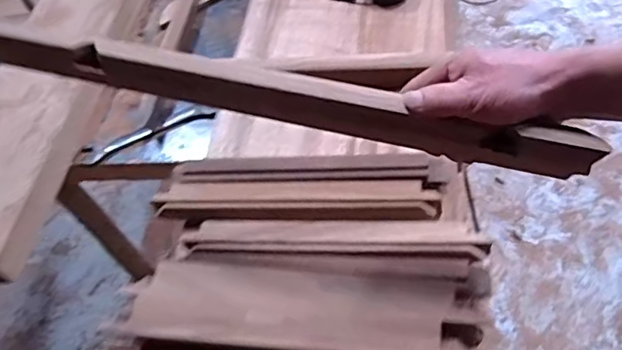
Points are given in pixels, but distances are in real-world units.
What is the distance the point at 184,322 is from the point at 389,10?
0.524m

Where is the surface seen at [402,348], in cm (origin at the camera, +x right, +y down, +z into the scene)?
(7.7, 14.5, 46.4)

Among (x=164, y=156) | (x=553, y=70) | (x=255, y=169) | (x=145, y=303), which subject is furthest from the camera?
(x=164, y=156)

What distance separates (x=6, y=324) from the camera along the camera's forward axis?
4.968 feet

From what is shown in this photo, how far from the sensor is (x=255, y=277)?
52.8 centimetres

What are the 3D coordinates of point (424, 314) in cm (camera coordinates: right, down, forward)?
(9.9, 12.0, 47.7)

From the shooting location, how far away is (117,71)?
0.492 metres

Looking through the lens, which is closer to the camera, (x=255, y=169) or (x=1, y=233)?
(x=255, y=169)

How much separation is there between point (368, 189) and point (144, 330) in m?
0.254

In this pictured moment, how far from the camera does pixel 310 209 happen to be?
59.9 centimetres

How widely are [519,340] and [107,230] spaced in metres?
0.940

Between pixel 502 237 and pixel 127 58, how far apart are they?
1.163 meters

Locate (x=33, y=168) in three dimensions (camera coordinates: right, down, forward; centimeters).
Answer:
(-36.9, -1.0, 78.7)

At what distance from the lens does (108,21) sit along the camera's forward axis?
0.946 metres

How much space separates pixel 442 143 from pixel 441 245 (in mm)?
162

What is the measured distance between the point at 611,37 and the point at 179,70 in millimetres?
1722

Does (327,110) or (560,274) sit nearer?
(327,110)

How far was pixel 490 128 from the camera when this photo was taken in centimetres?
39.9

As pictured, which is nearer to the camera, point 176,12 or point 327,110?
point 327,110

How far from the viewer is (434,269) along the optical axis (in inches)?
20.47

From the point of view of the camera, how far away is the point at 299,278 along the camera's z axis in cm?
51.9

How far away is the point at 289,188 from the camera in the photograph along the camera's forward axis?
2.012 ft

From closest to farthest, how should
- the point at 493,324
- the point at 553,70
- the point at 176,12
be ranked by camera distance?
the point at 553,70
the point at 176,12
the point at 493,324
